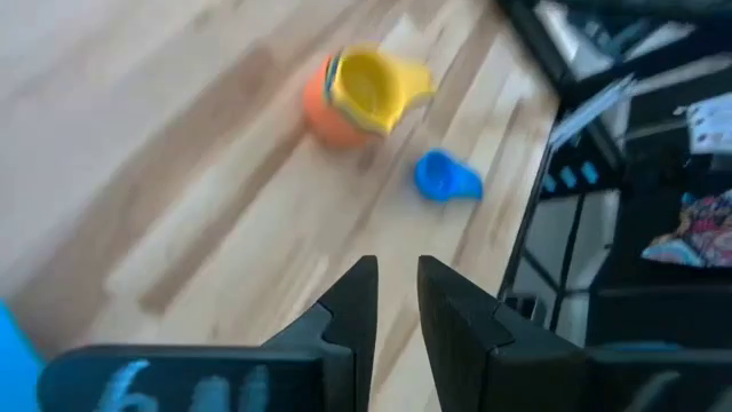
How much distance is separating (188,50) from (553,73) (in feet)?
1.962

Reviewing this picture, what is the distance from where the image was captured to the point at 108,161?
25.2 centimetres

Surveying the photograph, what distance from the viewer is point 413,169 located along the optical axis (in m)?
0.425

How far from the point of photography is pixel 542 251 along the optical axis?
88.02 inches

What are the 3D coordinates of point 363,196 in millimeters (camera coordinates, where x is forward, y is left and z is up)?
(377, 5, 13)

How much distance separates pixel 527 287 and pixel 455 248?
185.9 cm

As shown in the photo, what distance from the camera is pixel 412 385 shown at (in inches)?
14.85

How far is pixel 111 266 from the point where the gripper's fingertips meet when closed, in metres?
0.227

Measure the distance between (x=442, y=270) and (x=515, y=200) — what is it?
19.16 inches

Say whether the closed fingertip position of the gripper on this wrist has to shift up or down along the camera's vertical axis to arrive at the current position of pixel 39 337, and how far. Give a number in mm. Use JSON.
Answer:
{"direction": "down", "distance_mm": 57}

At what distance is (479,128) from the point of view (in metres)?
0.515

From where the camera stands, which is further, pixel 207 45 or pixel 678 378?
pixel 207 45

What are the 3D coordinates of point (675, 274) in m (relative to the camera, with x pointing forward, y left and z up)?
(2.045, -1.713, -0.360)

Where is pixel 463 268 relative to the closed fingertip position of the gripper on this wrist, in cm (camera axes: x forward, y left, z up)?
(34.0, -10.6, -5.2)

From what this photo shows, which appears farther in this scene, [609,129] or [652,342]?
[652,342]

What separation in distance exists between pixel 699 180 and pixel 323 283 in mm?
728

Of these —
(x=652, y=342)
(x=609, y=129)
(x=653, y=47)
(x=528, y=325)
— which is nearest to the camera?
(x=528, y=325)

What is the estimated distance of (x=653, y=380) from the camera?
36 mm

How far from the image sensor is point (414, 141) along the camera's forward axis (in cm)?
43.4

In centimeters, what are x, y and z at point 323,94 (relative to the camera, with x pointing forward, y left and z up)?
(30.9, 3.8, 9.6)

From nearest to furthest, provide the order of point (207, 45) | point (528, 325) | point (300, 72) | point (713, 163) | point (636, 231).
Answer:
point (528, 325)
point (207, 45)
point (300, 72)
point (713, 163)
point (636, 231)

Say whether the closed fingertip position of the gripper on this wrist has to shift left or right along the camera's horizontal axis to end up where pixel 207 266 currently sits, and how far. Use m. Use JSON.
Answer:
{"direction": "left", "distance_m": 0.132}

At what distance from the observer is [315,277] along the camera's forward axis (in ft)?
1.089

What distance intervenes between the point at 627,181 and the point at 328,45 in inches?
27.25

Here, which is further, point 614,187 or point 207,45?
point 614,187

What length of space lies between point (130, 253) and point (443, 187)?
0.311 metres

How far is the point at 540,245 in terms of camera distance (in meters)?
2.225
